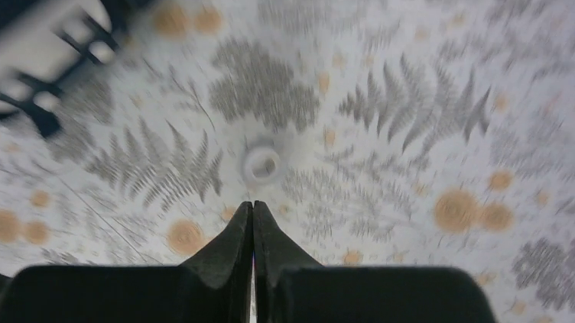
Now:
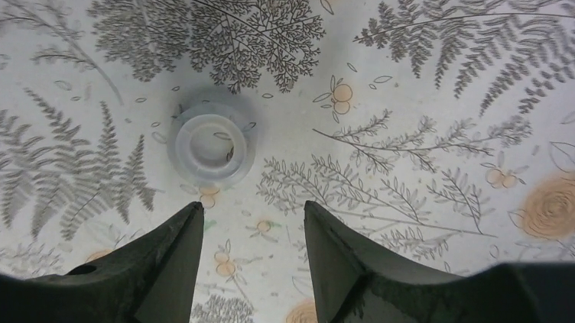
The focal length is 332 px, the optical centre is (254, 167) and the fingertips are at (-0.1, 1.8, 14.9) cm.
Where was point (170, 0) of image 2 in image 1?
[247, 85]
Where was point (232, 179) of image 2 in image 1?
[268, 179]
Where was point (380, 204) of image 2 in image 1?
[351, 202]
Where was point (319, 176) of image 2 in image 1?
[316, 181]
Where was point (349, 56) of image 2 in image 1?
[333, 118]
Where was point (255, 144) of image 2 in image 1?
[283, 160]
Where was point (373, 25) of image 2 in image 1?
[344, 104]
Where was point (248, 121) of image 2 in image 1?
[280, 148]
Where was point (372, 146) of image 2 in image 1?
[345, 165]
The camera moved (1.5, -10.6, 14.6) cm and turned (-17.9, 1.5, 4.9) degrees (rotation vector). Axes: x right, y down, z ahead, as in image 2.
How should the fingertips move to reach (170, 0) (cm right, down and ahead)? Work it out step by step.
Same point in image 1: (247, 85)
Lens distortion: small
Corrected for the turn = (247, 85) rotated by (17.9, -1.5, -4.9) degrees = (224, -37)
Disparity in x = 224 - 170 = 54 px
Pixels from centre = 224 - 254 = -30 px
Depth = (focal length * move right - pixels from centre * move ahead) / disparity = (332 * 1.5 - (-30) * 14.6) / 54 = (498 - (-438)) / 54 = 936 / 54 = 17.3 cm
Right of the camera ~ -4.5 cm
Down from the camera ~ -8.8 cm
From the fingertips = (right, down, depth) - fingertips = (-4.5, -8.8, 17.3) - (-0.1, 1.8, 14.9) = (-4.4, -10.6, 2.4) cm
If I closed now, would that point be between the fingertips? no
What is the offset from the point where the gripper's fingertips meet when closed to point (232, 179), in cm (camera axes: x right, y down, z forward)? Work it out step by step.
Same point in image 1: (268, 179)
Lens distortion: small
Corrected for the turn = (268, 179) rotated by (17.9, -1.5, -4.9) degrees = (256, 72)
Disparity in y = 72 - 179 = -107 px
Pixels from centre = 72 - 167 = -95 px
Depth = (focal length * move down - pixels from centre * move ahead) / disparity = (332 * (-10.6) - (-95) * 14.6) / (-107) = (-3519.2 - (-1387)) / (-107) = -2132.2 / (-107) = 19.9 cm
Right of the camera = (x - centre x) * depth / focal length = (232 - 254) * 19.9 / 332 = -1.3 cm
Down from the camera = (y - centre y) * depth / focal length = (179 - 167) * 19.9 / 332 = 0.7 cm
From the fingertips = (right, down, depth) - fingertips = (-1.3, 0.7, 19.9) - (-0.1, 1.8, 14.9) = (-1.2, -1.1, 5.0) cm
If I closed now, would that point be between the fingertips? no
